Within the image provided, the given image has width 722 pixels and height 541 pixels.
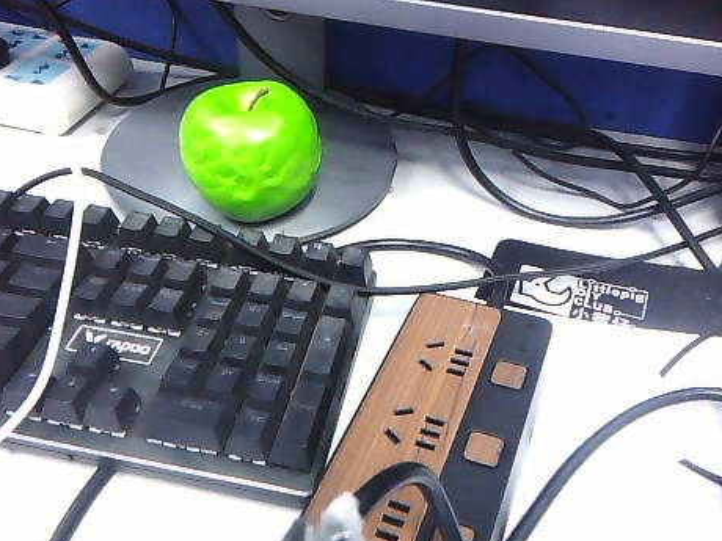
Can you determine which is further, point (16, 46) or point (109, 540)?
point (16, 46)

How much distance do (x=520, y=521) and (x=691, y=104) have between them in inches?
14.23

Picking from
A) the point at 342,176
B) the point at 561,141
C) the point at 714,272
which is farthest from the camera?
the point at 561,141

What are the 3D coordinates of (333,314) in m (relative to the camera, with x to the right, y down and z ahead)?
(-0.013, 0.021, 0.344)

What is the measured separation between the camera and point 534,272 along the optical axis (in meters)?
0.391

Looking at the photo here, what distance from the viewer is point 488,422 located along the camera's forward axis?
30.2cm

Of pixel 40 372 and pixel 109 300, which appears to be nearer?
pixel 40 372

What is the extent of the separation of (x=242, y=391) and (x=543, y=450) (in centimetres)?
13.9

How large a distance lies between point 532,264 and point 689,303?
8.9 cm

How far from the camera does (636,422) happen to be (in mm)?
341

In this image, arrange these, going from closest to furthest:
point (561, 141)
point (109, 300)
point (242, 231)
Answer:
point (109, 300) < point (242, 231) < point (561, 141)

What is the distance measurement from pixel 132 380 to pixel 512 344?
17.5 cm

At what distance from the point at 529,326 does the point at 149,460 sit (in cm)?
18.0

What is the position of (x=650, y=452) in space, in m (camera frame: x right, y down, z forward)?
(0.133, 0.084, 0.329)

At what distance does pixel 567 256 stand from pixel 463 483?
19.6 centimetres

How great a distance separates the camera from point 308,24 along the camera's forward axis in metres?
0.476

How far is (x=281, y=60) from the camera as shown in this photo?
1.626 ft

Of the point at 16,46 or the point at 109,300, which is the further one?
the point at 16,46

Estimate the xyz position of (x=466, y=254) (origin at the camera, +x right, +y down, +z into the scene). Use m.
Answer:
(0.063, -0.009, 0.424)

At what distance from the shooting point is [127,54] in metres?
0.570

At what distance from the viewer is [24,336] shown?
33.3cm

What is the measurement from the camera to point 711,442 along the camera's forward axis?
33.4cm

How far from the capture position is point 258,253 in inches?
14.43
